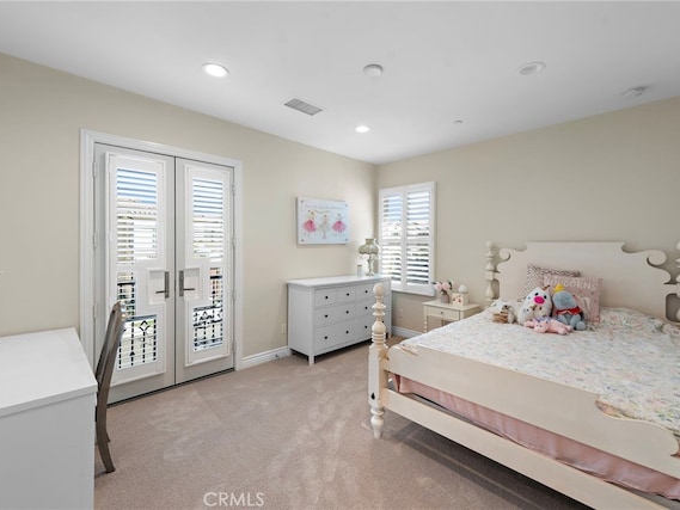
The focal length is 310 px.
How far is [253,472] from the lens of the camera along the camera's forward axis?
5.97 feet

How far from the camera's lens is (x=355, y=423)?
2.27 m

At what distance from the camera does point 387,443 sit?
2029mm

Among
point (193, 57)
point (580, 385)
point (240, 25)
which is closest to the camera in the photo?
point (580, 385)

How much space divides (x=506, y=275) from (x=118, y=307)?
3.46 m

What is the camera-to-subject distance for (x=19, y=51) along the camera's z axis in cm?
213

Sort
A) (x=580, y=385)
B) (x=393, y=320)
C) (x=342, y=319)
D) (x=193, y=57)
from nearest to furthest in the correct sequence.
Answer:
(x=580, y=385) < (x=193, y=57) < (x=342, y=319) < (x=393, y=320)

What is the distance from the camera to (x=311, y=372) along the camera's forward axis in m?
3.20

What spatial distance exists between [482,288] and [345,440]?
2.43 m

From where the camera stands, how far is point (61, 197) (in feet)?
7.74

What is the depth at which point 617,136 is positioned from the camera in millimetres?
2705

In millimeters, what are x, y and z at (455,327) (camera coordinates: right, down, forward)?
(972, 606, 2517)

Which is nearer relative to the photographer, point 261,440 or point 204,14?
point 204,14

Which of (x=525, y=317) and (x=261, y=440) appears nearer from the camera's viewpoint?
(x=261, y=440)

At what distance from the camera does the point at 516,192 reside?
3.35 metres

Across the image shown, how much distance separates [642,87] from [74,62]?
13.8ft

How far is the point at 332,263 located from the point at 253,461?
2.59 meters

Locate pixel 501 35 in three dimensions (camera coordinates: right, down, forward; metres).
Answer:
(0.96, -1.30, 1.78)

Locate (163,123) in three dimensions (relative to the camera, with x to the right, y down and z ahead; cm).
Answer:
(-154, -116, 280)

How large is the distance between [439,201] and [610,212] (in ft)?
5.81

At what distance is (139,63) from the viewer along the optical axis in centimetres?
221

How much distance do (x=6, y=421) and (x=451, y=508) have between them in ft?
6.28
